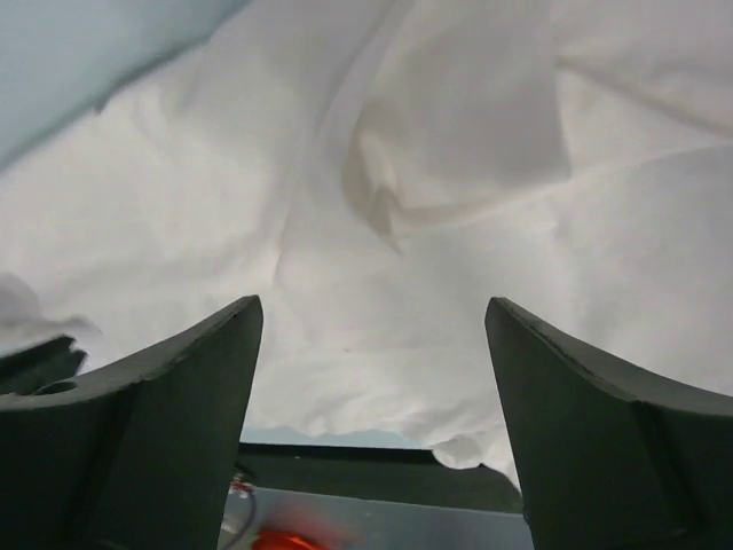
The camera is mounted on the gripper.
Judging from the image, how far is pixel (79, 348) from pixel (427, 199)?
a. 126.8 centimetres
b. 69.1 centimetres
c. 37.7 centimetres
c
What's the depth of pixel (601, 120) in this frame?
a. 11.2 centimetres
b. 17.6 centimetres
b
Guess how far pixel (158, 68) is from the lens.
a. 44.5 centimetres
b. 20.4 centimetres
b
which is deeper pixel (79, 348) or pixel (427, 199)
a. pixel (427, 199)
b. pixel (79, 348)
b
